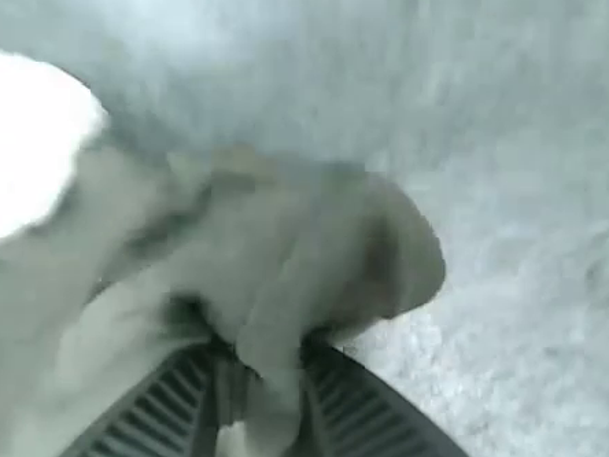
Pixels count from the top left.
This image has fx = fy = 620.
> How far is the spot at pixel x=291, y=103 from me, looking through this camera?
~161 mm.
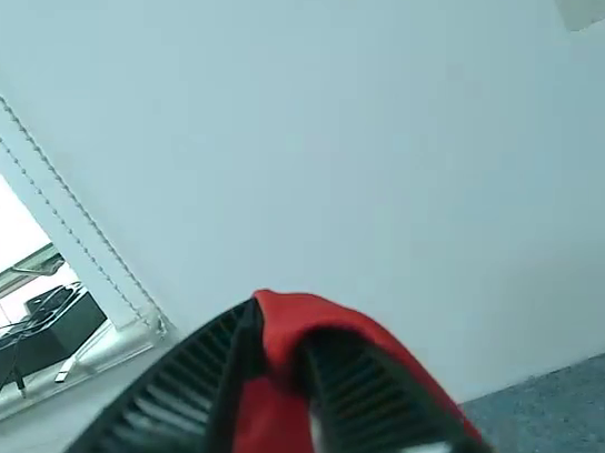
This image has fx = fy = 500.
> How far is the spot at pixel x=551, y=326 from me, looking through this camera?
~550 mm.
